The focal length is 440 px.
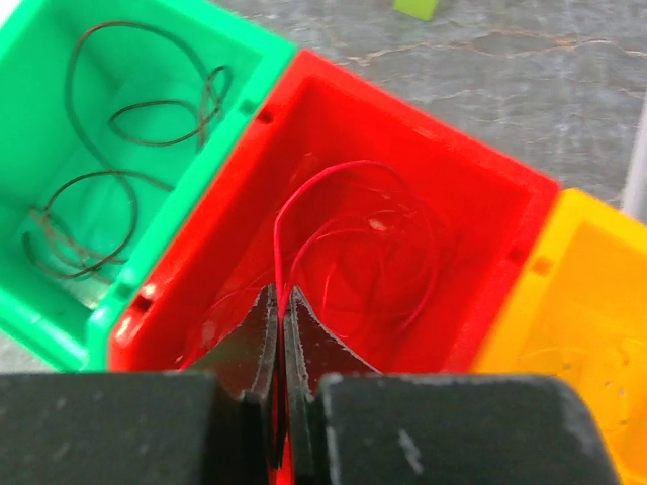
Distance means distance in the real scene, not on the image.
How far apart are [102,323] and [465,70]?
248 millimetres

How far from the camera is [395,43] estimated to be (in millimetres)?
277

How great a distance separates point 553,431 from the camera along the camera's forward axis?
3.2 cm

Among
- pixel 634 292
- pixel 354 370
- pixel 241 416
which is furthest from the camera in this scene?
pixel 634 292

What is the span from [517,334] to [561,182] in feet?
0.448

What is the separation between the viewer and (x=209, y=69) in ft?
0.724

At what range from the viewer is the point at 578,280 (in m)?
0.218

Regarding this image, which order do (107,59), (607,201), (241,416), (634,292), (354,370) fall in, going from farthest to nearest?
(607,201), (107,59), (634,292), (354,370), (241,416)

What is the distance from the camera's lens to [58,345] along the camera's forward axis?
190 mm

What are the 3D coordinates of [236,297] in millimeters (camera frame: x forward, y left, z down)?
(236, 48, 30)

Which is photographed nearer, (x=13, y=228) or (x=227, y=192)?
(x=227, y=192)

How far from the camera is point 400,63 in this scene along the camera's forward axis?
274 mm

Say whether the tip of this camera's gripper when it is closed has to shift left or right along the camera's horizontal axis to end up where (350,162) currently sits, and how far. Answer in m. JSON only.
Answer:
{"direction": "right", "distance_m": 0.028}

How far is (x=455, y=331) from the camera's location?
0.172 meters

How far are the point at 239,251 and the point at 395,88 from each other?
140 millimetres

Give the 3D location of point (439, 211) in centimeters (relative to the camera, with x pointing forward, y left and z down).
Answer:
(22.4, -5.7, -1.5)

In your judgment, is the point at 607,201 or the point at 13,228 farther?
the point at 607,201

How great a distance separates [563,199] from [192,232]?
144mm

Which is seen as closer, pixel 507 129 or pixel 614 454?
pixel 614 454

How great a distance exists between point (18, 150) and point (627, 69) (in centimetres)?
35.1

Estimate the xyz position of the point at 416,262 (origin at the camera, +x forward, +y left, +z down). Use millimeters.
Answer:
(242, -50, 11)

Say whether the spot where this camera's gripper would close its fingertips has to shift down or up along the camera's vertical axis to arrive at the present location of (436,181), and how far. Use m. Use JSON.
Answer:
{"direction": "up", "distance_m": 0.045}

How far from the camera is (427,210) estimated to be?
23.3cm

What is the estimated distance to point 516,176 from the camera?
0.177 metres

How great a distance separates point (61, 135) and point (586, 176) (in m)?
0.300

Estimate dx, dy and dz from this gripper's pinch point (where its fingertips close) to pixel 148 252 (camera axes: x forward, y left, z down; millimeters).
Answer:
(15, 54, -14)

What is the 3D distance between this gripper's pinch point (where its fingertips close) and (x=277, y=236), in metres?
0.095
